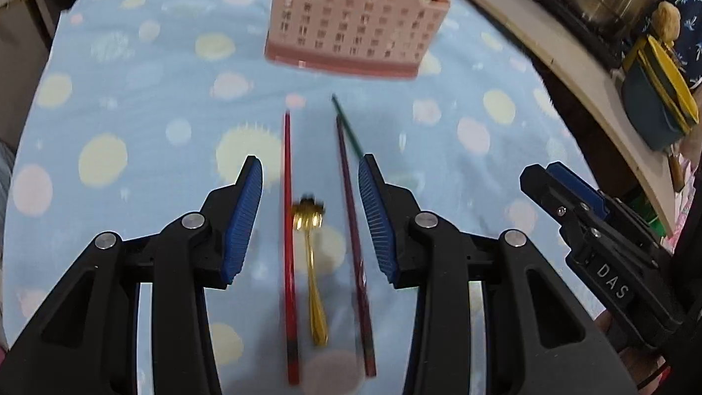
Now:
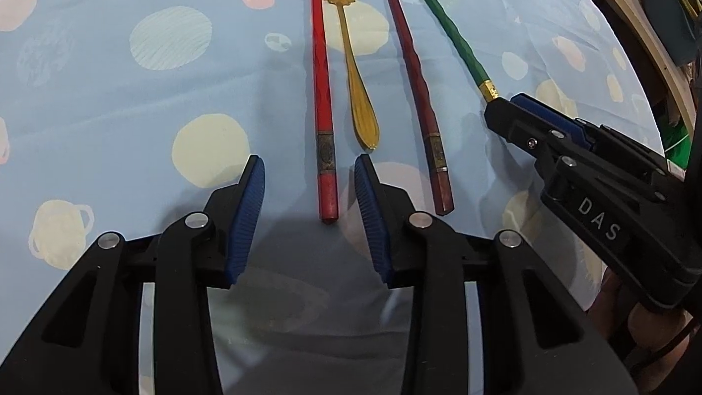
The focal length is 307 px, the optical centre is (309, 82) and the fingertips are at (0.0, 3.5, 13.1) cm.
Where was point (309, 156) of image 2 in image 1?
[280, 350]
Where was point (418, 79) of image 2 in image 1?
[363, 299]
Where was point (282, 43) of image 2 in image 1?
[262, 271]
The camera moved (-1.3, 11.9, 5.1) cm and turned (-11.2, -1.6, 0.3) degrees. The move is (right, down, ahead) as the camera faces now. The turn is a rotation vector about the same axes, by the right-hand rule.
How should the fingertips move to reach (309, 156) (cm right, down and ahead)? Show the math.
Match in image 1: (280, 350)
Lens distortion: too large to triangulate
Estimated depth ≈ 13.3 cm
Right of the camera = (x - centre x) · depth / focal length = (309 - 309) · 13.3 / 307 = 0.0 cm
Down from the camera = (y - centre y) · depth / focal length = (156 - 82) · 13.3 / 307 = 3.2 cm
From the fingertips = (right, down, depth) - fingertips = (0.0, 3.2, 13.3) - (0.0, 3.5, 13.1) = (0.0, -0.3, 0.2) cm
Would the fingertips close on that exact spot? yes
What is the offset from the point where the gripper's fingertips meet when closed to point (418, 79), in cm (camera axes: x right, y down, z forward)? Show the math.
Match in image 1: (363, 299)
Lens distortion: too large to triangulate
Estimated depth ≈ 16.0 cm
Right of the camera ≈ 6.0 cm
Down from the camera ≈ -0.2 cm
From the fingertips = (right, down, depth) - fingertips = (6.0, -0.2, 16.0) - (0.0, 3.5, 13.1) = (6.0, -3.7, 2.9) cm
Would the fingertips close on that exact spot? no
